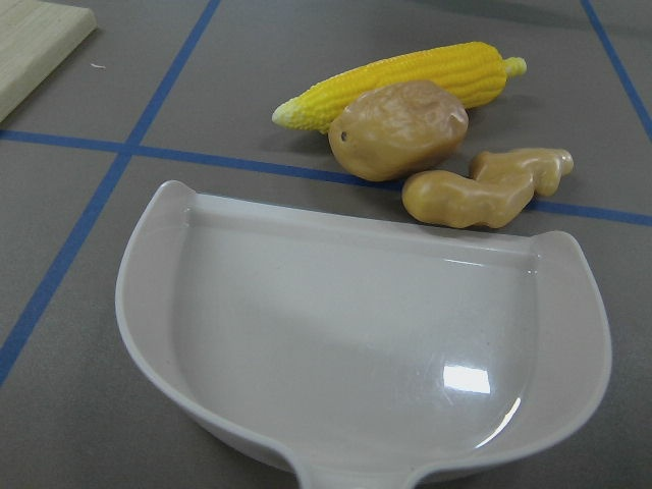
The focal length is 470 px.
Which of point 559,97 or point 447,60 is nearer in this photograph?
point 447,60

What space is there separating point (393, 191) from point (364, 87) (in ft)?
0.245

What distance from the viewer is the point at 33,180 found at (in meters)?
0.303

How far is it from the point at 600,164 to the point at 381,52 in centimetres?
20.8

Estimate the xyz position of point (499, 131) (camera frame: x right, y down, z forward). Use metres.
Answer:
(0.135, -0.090, 0.369)

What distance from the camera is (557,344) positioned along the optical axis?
0.807 feet

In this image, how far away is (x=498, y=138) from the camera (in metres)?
0.365

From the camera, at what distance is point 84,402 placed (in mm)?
219

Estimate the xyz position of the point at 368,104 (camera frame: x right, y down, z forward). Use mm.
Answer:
(25, -86, 287)

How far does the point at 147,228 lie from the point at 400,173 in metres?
0.155

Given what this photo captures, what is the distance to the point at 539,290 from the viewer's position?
0.273 m

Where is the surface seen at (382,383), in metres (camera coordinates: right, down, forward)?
(0.028, 0.067, 0.233)

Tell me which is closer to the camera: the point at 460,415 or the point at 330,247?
the point at 460,415

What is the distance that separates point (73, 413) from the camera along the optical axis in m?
0.215

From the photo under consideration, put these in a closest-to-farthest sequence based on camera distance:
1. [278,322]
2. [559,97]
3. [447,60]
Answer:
[278,322] < [447,60] < [559,97]

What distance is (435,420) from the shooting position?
22.3 centimetres

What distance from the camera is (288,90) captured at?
384 mm

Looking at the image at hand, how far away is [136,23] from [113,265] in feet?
0.904

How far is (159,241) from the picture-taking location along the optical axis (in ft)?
0.868

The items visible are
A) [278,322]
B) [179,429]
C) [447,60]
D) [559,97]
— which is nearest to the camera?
[179,429]

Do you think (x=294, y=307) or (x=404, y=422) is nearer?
(x=404, y=422)

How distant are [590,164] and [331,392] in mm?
265

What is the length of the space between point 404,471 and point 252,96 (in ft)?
0.959
